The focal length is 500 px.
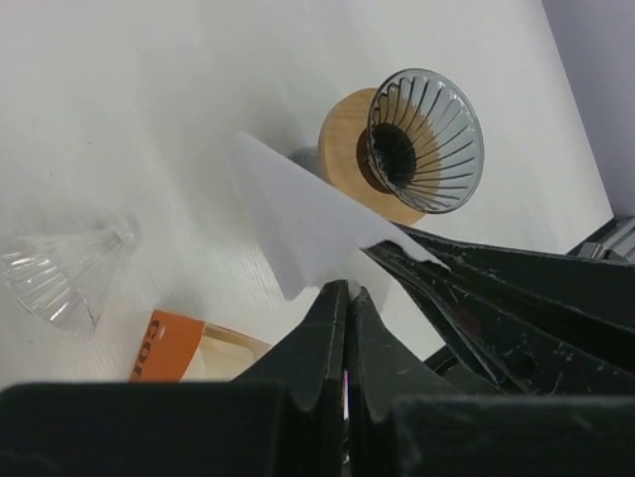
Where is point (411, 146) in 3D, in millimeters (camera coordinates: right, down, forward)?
(81, -79, 421)

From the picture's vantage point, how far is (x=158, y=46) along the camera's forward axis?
1.547ft

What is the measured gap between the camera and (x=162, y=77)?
0.47 metres

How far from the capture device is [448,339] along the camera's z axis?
195 millimetres

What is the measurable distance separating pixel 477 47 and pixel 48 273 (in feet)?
1.95

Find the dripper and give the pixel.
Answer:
[424, 157]

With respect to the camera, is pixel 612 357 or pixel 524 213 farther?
pixel 524 213

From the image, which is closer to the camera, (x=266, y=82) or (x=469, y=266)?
(x=469, y=266)

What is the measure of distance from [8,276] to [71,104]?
0.15 m

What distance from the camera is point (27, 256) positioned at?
0.41 m

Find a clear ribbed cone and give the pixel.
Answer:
(58, 276)

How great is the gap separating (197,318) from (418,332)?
264 mm

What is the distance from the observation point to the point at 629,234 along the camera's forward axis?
817 mm

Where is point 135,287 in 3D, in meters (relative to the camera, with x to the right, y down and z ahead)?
(-0.160, 0.044, 0.445)

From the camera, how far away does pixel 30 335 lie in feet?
1.33

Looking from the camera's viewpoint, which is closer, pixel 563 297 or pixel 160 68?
pixel 563 297

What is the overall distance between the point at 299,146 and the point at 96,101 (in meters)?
0.20

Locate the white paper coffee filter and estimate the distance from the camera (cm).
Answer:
[299,215], 16.0 cm

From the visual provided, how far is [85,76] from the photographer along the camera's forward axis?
1.443 ft

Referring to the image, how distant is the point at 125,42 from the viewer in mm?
458
